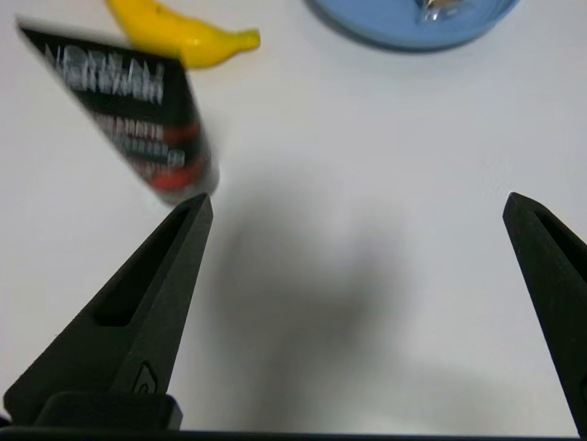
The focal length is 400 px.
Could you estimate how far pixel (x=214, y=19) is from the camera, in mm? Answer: Maybe 352 mm.
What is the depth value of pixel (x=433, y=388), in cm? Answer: Looks like 22.6 cm.
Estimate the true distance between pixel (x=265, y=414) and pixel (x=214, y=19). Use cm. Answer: roughly 31.6 cm
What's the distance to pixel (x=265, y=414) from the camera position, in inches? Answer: Pixel (x=265, y=414) sits about 8.9 in away.
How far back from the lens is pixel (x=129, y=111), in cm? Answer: Depth: 19.4 cm.
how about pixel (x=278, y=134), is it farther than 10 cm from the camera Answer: Yep.
